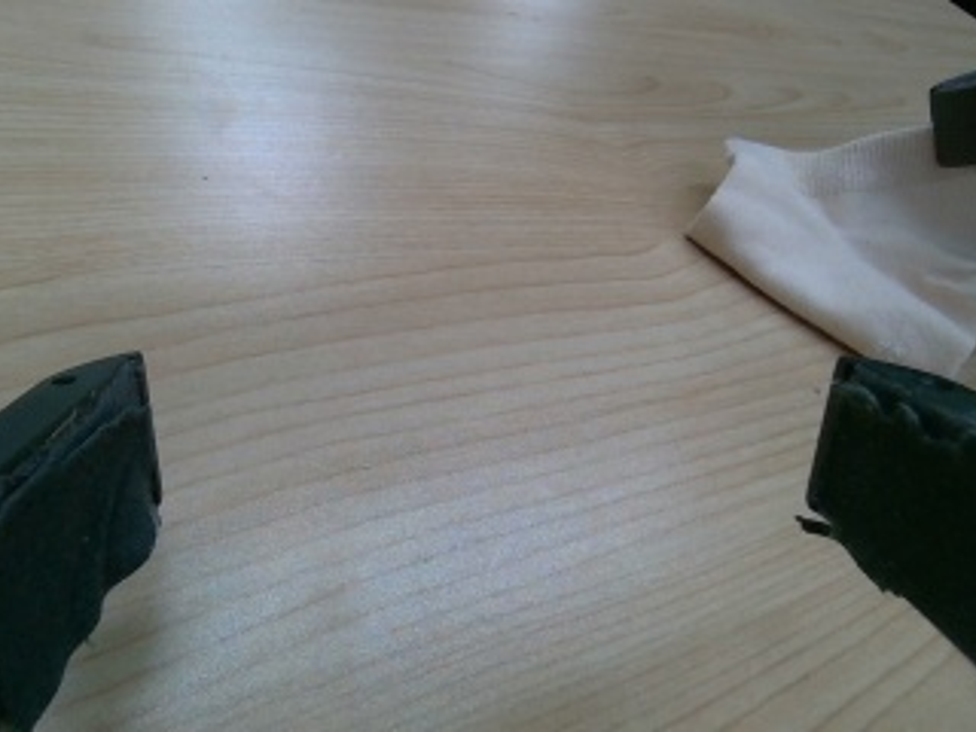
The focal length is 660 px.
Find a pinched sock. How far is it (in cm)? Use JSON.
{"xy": [843, 224], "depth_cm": 21.4}
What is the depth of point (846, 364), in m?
0.079
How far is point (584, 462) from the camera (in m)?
0.143
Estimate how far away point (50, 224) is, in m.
0.142
